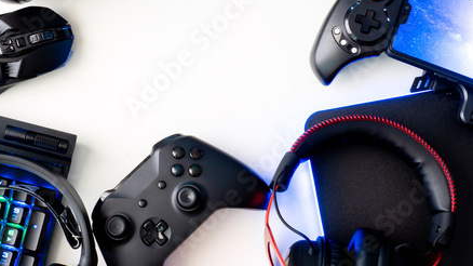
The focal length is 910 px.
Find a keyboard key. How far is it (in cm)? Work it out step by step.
Pixel: (36, 230)
Opposite edges: (30, 250), (41, 212)
Size in pixels = √((41 − 30)² + (250 − 212)²) = 40 px
Actual size ≈ 3.4 cm
Depth = focal length × actual size / size in pixels = 910 × 3.4 / 40 = 77.3 cm
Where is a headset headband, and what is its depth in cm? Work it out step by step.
Pixel: (395, 146)
Opposite edges: (307, 131), (454, 191)
Size in pixels = √((454 − 307)² + (191 − 131)²) = 159 px
Actual size ≈ 13.7 cm
Depth = focal length × actual size / size in pixels = 910 × 13.7 / 159 = 78.4 cm
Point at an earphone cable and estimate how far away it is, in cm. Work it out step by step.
Pixel: (291, 227)
Opposite edges: (272, 185), (314, 253)
Size in pixels = √((314 − 272)² + (253 − 185)²) = 80 px
Actual size ≈ 6.8 cm
Depth = focal length × actual size / size in pixels = 910 × 6.8 / 80 = 77.3 cm
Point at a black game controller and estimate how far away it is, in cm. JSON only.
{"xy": [361, 18], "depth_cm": 80.9}
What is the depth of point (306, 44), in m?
0.83
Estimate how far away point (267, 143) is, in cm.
83.1
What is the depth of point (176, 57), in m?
0.83
